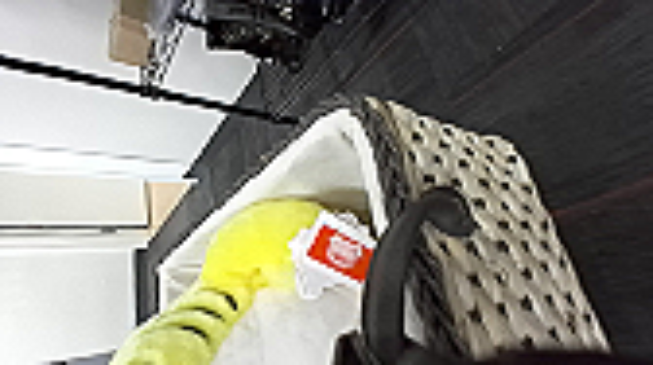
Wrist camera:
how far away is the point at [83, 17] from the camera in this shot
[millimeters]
1041
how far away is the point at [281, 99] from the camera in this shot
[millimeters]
1425
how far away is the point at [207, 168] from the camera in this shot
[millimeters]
2044
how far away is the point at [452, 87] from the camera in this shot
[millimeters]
833
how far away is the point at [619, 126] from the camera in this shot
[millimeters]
582
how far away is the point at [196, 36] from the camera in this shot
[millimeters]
1218
